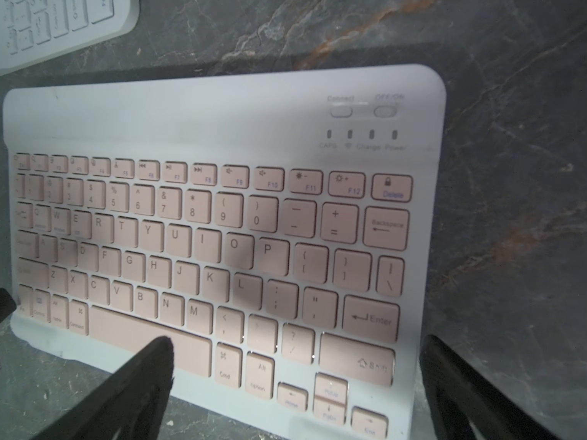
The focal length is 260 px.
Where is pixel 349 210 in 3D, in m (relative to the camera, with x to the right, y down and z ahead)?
(0.023, -0.004, 0.106)

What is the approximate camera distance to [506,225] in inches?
4.06

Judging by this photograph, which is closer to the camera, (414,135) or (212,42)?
(414,135)

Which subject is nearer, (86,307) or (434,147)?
(434,147)

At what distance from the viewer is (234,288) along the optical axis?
12.6 cm

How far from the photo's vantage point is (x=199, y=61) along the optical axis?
13.9 cm

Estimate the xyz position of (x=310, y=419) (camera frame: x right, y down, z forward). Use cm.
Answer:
(0.8, 8.5, 12.1)

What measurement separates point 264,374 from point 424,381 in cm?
6.9

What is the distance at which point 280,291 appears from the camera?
0.119 m

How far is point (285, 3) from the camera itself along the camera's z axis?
0.402 ft

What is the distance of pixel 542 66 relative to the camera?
95mm

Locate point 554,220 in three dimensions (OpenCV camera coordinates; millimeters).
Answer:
(101, 0, 98)

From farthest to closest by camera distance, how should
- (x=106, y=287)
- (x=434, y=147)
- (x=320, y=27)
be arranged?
(x=106, y=287) → (x=320, y=27) → (x=434, y=147)

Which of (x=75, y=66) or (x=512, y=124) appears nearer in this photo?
(x=512, y=124)

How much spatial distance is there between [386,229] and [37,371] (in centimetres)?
28.2

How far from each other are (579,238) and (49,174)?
0.881ft

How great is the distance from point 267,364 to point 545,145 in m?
0.144

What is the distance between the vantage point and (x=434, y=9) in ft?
0.341

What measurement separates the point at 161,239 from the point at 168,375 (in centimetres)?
6.3

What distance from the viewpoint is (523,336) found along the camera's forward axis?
4.14 inches

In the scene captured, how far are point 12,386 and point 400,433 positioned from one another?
302 mm

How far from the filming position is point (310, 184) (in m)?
0.111

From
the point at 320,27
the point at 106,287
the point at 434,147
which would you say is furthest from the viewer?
the point at 106,287
